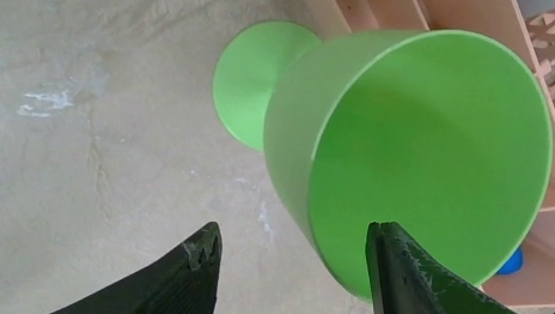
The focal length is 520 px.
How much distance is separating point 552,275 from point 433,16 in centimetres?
19.4

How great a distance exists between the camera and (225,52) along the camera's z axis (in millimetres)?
282

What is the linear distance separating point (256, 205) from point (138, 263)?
0.242 feet

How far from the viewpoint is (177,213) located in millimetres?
300

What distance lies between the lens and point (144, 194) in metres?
0.292

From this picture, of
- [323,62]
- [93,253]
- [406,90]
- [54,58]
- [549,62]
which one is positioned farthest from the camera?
[93,253]

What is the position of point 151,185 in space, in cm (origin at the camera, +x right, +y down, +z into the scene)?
(-6.8, 1.5, 29.2)

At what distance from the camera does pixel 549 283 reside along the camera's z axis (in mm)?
329

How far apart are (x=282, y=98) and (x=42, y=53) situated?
15.0 centimetres

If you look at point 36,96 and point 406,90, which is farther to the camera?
point 36,96

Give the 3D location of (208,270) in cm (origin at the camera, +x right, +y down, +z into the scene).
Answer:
(-1.6, 2.7, 12.6)

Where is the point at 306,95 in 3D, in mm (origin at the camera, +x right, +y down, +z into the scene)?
(9, -18, 151)

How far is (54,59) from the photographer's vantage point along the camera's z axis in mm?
261

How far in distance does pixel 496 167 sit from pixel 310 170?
0.078m

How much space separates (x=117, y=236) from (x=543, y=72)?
0.787 feet

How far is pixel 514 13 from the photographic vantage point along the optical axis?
22.6 centimetres

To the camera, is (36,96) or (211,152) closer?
(36,96)

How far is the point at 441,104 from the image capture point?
185 mm

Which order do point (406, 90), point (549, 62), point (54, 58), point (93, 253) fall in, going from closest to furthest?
point (406, 90) < point (549, 62) < point (54, 58) < point (93, 253)

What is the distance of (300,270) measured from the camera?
333 mm

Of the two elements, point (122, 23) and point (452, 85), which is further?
point (122, 23)

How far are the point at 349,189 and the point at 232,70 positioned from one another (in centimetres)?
11.0

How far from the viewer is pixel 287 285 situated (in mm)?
334
